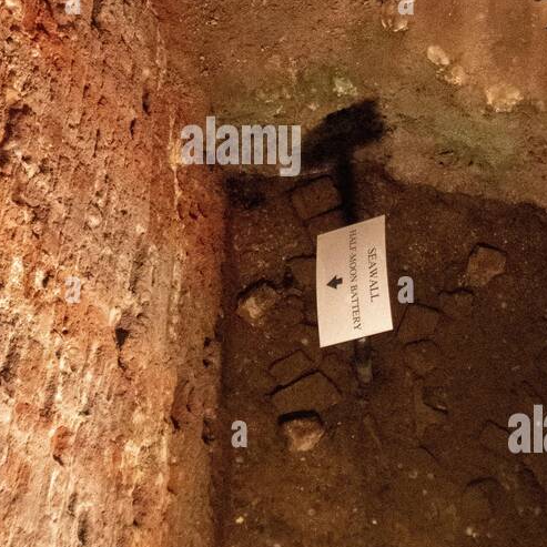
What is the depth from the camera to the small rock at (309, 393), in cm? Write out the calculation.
Opposite edges: (270, 400), (339, 400)
Physical size parallel to the image plane ≈ 33.8 cm
Apparent size = 339 - 270 = 69 px
Focal length ≈ 810 px
Distance = focal length * physical size / apparent size = 810 * 33.8 / 69 = 396.8 cm
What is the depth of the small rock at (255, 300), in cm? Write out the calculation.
Opposite edges: (271, 283), (243, 319)
Physical size parallel to the image plane ≈ 23.6 cm
Apparent size = sqrt((271 - 243)^2 + (319 - 283)^2) = 46 px
Distance = focal length * physical size / apparent size = 810 * 23.6 / 46 = 415.6 cm
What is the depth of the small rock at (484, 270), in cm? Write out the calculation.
Opposite edges: (478, 245), (478, 290)
Physical size parallel to the image plane ≈ 22.8 cm
Apparent size = 290 - 245 = 45 px
Distance = focal length * physical size / apparent size = 810 * 22.8 / 45 = 410.4 cm
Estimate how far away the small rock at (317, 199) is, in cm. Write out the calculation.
Opposite edges: (292, 206), (335, 189)
Physical size parallel to the image plane ≈ 24.5 cm
Apparent size = sqrt((335 - 292)^2 + (206 - 189)^2) = 46 px
Distance = focal length * physical size / apparent size = 810 * 24.5 / 46 = 431.4 cm
